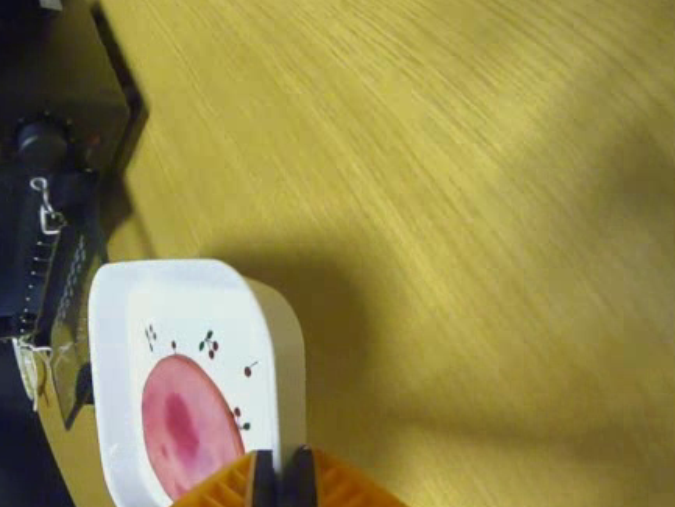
Give me the depth of the bench at pixel (524, 138).
A: 0.32 meters B: 0.09 meters C: 0.17 meters
=> C
What's the length of the vector from the surface at (627, 379) to the surface at (602, 109)?
A: 0.33 meters B: 0.57 meters C: 0.11 meters D: 0.19 meters
=> C
please estimate depth for the surface at (602, 109)
A: 0.03 meters B: 0.15 meters C: 0.07 meters
=> B
How far into the scene is the surface at (549, 106), counting from the camera?
A: 0.16 meters B: 0.08 meters C: 0.04 meters D: 0.32 meters
=> A
Give me the range from the camera to the surface at (507, 200).
A: 0.12 meters B: 0.18 meters C: 0.27 meters D: 0.08 meters
=> B
What is the distance between the camera and the surface at (328, 183)?
A: 0.11 meters B: 0.24 meters C: 0.16 meters
=> B
